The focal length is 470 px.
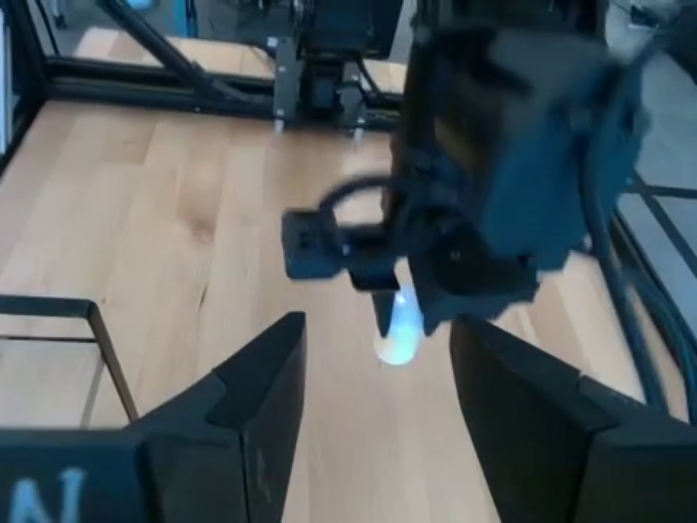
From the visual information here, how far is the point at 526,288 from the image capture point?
0.233m

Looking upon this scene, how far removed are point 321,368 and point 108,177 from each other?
0.327 m

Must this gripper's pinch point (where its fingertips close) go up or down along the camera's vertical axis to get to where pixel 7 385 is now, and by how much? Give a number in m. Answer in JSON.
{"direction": "down", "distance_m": 0.044}

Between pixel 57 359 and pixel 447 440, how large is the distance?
1.002ft

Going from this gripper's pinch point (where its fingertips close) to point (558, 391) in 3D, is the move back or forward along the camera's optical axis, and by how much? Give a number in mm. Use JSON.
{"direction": "back", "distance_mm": 40}

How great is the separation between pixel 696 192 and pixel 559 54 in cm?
255.8

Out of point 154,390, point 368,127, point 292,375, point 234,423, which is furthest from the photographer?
point 368,127

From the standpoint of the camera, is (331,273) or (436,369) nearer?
(331,273)

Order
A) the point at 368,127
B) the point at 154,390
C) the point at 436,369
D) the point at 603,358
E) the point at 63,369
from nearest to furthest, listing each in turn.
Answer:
the point at 63,369, the point at 154,390, the point at 436,369, the point at 603,358, the point at 368,127

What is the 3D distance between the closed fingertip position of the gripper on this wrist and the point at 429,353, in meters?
0.358

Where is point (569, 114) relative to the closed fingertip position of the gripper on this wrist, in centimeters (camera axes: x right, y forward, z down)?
(6.9, 5.2, -6.8)

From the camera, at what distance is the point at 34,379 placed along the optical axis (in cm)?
22.8

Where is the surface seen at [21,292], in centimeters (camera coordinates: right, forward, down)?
(-30.0, 41.3, 2.9)

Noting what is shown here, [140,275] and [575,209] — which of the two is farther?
[140,275]

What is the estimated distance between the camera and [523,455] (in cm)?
7.6

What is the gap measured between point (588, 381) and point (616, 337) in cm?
50.2

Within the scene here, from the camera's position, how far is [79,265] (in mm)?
443

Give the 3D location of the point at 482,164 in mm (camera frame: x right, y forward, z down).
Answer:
(49, 173, -35)

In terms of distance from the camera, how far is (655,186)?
218.1cm

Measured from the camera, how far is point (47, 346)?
0.788 feet

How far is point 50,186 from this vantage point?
496mm

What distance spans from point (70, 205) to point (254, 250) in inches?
7.99

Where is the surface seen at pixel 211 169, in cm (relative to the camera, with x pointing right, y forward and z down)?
(-16.5, 55.6, -11.1)

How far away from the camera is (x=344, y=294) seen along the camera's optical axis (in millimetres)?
478

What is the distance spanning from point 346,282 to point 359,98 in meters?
0.297

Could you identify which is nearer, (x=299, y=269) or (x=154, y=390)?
(x=299, y=269)

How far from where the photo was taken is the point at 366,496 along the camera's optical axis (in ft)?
1.193
